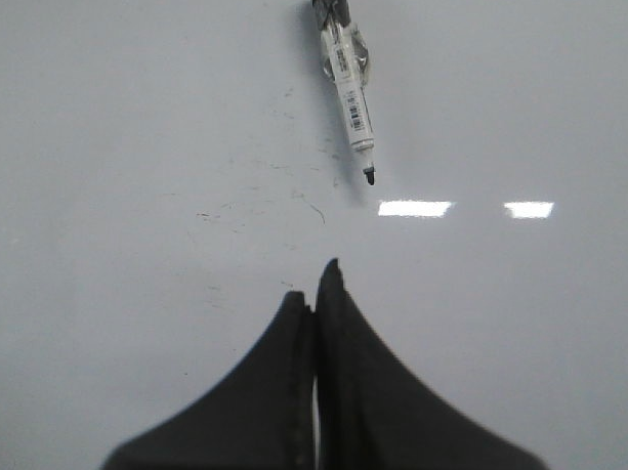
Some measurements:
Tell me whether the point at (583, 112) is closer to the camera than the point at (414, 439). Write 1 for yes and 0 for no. 0
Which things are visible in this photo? A white marker with a dark tip, a pale glossy surface with faint dark marks, and a dark pointed shape are visible.
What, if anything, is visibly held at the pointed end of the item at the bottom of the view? Nothing visible
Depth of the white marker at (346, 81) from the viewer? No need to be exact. 296 mm
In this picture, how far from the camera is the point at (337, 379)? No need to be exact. 88 mm
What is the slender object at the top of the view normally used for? Writing or drawing
